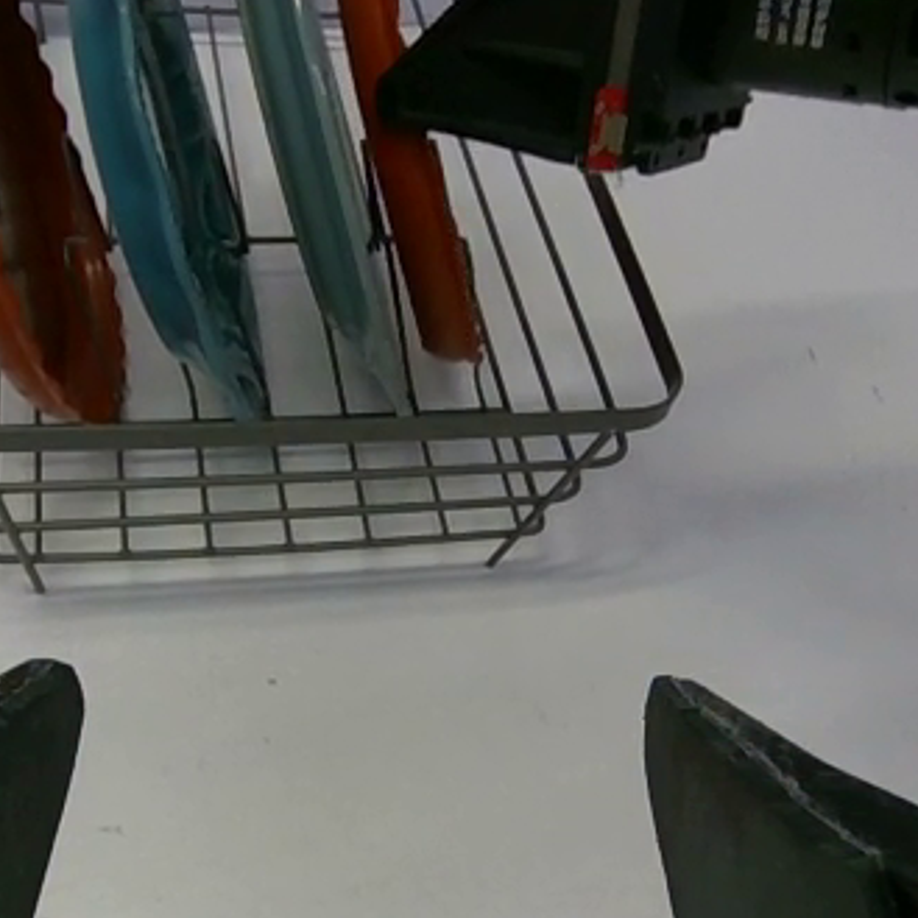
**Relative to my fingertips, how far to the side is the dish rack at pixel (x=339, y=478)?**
left by 0.019 m

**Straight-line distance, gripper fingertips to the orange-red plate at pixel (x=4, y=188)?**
0.259 m

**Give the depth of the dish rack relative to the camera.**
0.430 m

